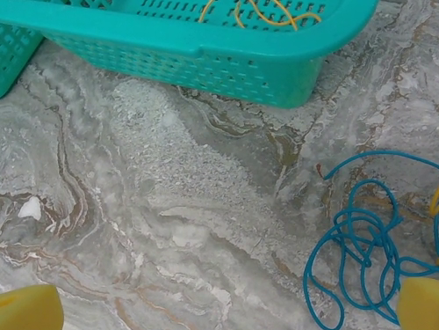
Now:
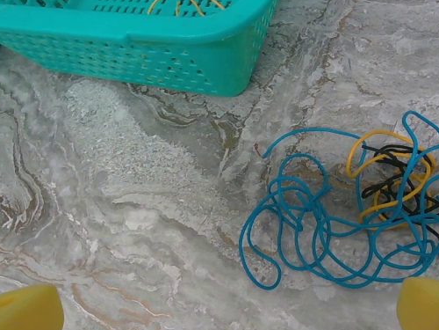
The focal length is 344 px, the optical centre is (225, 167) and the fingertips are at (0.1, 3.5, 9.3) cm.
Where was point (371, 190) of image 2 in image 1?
out of view
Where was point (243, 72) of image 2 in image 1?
[309, 85]
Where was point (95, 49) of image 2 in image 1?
[152, 54]
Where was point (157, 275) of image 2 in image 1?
[206, 297]
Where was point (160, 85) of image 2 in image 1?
[213, 91]
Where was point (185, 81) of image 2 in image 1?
[244, 90]
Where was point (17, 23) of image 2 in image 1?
[75, 27]
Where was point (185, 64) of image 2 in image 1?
[250, 76]
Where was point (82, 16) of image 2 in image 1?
[144, 22]
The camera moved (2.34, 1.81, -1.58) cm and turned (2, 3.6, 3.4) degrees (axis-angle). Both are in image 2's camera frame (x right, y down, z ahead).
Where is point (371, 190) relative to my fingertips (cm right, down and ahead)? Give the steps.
Same point in image 1: out of view, so can't triangulate
Depth by eye ≈ 19.7 cm
Right of the camera = (x - centre x) · depth / focal length = (371 - 225) · 19.7 / 344 = 8.4 cm
Down from the camera = (y - centre y) · depth / focal length = (190 - 167) · 19.7 / 344 = 1.3 cm
Offset = (right, down, depth) - fingertips = (8.4, 1.3, 19.7) - (0.1, 3.5, 9.3) = (8.3, -2.2, 10.4) cm
Between the fingers? no
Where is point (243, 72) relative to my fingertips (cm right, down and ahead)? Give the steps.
Same point in image 1: (309, 85)
Lens distortion: small
Corrected for the turn = (309, 85) rotated by (-2, -3.6, -3.4) degrees = (281, 94)
Disparity in x = 281 - 243 = 38 px
Pixels from centre = 281 - 225 = 56 px
Depth = (focal length · move right - pixels from centre · move ahead) / disparity = (344 · 2.34 - 56 · (-1.58)) / 38 = (804.96 - (-88.48)) / 38 = 893.44 / 38 = 23.5 cm
Right of the camera = (x - centre x) · depth / focal length = (243 - 225) · 23.5 / 344 = 1.2 cm
Down from the camera = (y - centre y) · depth / focal length = (72 - 167) · 23.5 / 344 = -6.5 cm
Offset = (right, down, depth) - fingertips = (1.2, -6.5, 23.5) - (0.1, 3.5, 9.3) = (1.1, -10.0, 14.2) cm
Between the fingers? no
